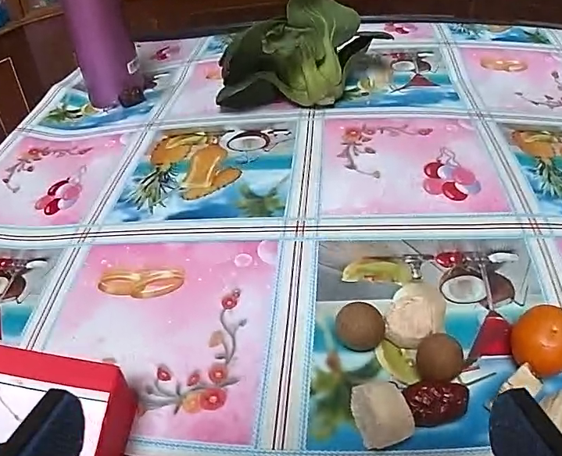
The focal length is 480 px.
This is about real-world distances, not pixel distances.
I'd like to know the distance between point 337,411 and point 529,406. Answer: Estimated: 11.5 centimetres.
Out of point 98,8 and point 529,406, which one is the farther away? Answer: The farther one is point 98,8.
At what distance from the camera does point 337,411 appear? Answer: Roughly 19.5 centimetres from the viewpoint.
